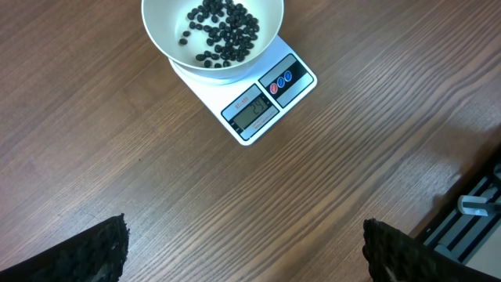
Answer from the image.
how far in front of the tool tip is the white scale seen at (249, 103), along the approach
The approach-axis offset between the TCP and the white scale seen at (249, 103) is 28.1 centimetres.

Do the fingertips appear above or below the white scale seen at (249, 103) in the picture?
In the picture, the fingertips are below the white scale seen at (249, 103).

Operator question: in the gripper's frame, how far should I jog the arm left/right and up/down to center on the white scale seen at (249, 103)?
To center the white scale seen at (249, 103) on the tool axis, the gripper moves 0.3 centimetres left and 3.9 centimetres down.

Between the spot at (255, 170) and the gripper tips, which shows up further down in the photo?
In the photo, the gripper tips appear further down.

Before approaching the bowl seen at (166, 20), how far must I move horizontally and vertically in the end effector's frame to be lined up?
Aligning the claw with the bowl seen at (166, 20) in the end effector's frame takes 11.2 centimetres left and 6.9 centimetres up.

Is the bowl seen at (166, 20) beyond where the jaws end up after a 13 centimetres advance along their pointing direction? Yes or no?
Yes.

